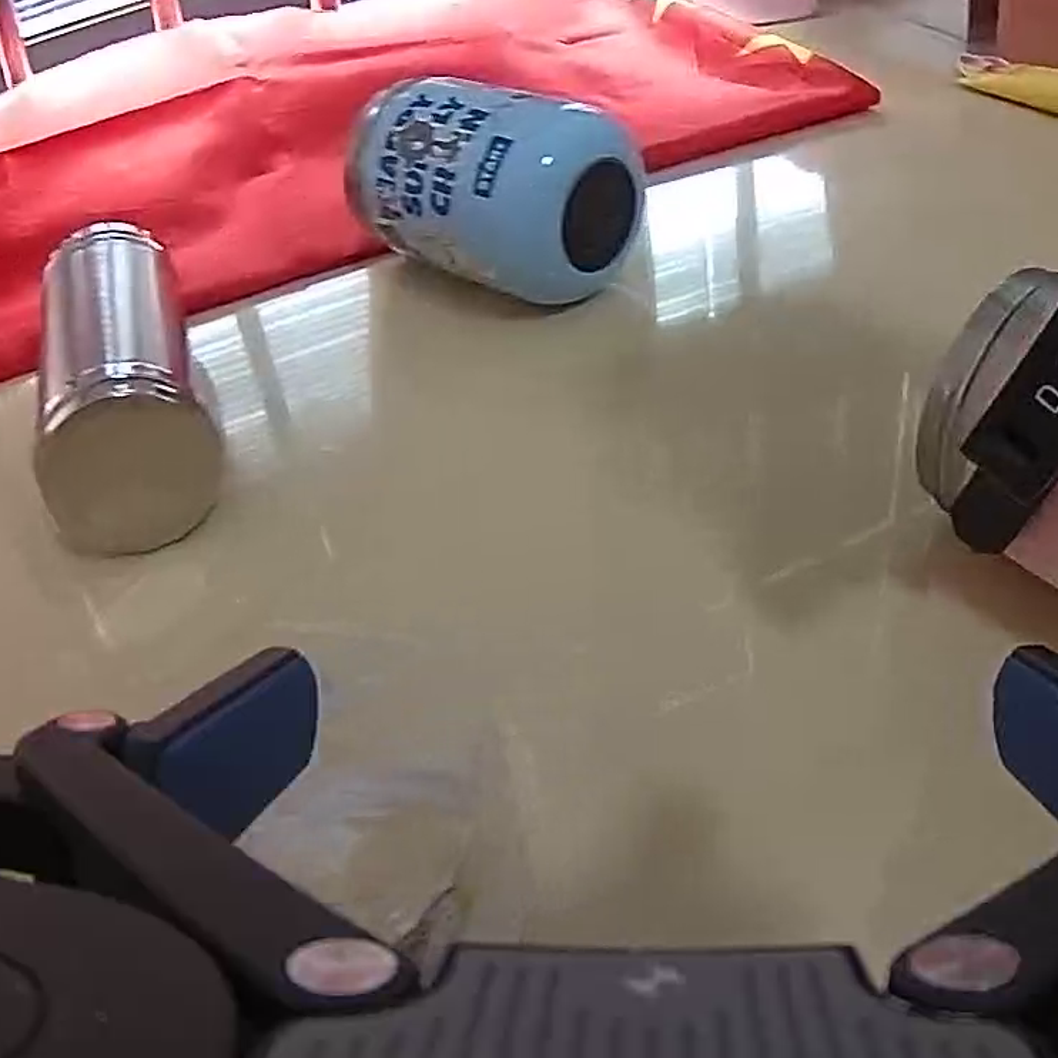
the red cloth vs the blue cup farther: The red cloth
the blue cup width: 8 centimeters
